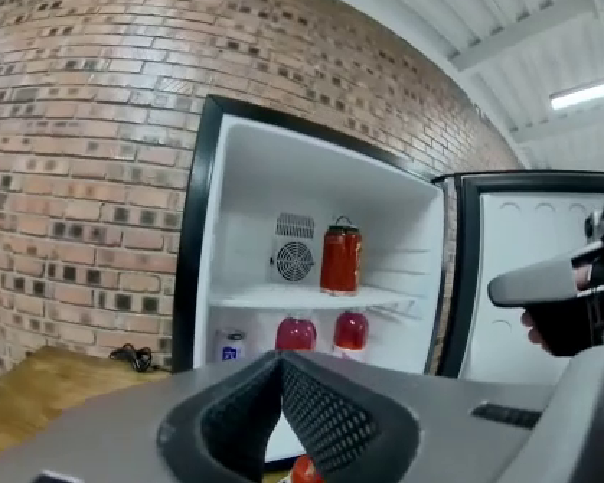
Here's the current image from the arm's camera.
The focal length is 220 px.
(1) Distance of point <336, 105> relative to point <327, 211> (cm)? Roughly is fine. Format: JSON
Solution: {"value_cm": 55}
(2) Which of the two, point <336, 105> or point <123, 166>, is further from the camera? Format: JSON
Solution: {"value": "point <336, 105>"}
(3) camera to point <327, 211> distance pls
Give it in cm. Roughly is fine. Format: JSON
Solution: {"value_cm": 49}
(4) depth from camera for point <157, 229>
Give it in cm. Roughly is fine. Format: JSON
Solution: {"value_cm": 51}
